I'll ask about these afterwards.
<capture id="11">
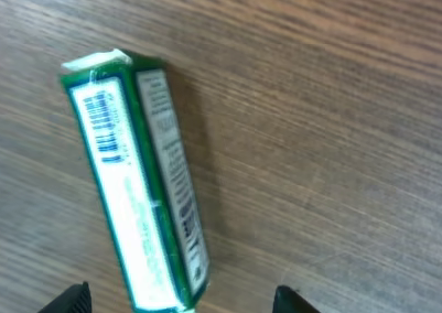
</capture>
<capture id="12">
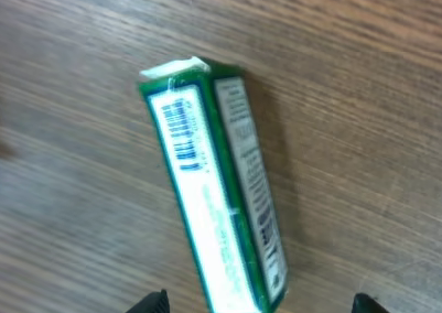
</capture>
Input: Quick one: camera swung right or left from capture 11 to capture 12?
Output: left
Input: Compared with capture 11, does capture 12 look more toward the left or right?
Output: left
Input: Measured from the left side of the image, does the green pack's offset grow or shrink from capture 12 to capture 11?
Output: shrink
